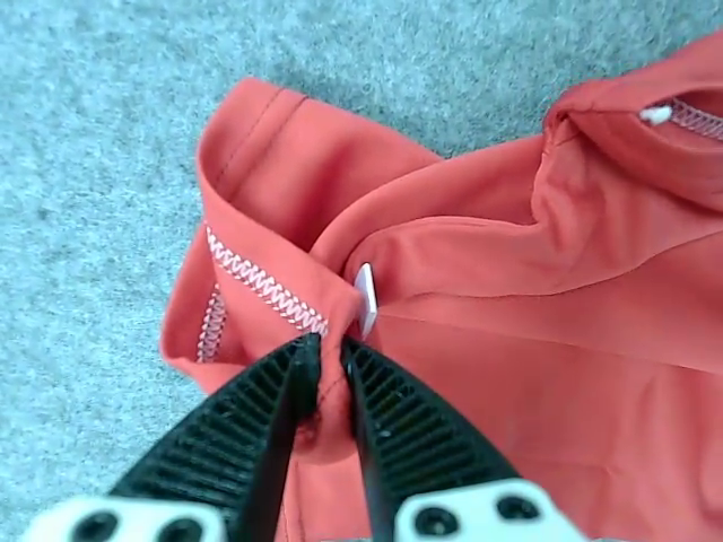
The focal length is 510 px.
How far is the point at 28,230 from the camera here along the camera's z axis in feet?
0.562

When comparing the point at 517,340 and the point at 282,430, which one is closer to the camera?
the point at 282,430

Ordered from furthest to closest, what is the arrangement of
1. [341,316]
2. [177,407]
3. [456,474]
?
[177,407] > [341,316] > [456,474]

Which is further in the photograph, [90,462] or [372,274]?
[90,462]

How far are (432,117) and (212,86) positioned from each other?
0.067 m

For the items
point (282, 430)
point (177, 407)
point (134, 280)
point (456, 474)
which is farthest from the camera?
point (177, 407)

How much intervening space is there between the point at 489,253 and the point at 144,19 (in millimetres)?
122

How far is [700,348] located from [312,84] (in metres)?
0.158

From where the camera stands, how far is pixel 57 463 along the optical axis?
210 mm

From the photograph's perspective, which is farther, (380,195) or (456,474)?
(380,195)

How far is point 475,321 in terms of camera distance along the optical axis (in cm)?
17.6

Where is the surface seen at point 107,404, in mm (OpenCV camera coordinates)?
(-93, 54, 199)

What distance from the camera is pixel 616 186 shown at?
0.153 m

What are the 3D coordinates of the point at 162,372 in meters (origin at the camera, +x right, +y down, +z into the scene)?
(-0.070, 0.040, 0.193)

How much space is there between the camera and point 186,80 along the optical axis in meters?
0.154

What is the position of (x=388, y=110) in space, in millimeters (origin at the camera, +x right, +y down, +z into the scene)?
(12, -48, 158)

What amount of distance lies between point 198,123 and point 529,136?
103 mm

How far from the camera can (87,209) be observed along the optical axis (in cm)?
16.9

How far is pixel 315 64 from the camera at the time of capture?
153 mm

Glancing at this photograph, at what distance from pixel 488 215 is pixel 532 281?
0.089ft

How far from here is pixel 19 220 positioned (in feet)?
0.557

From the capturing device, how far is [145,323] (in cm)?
18.5

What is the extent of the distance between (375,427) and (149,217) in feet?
0.367
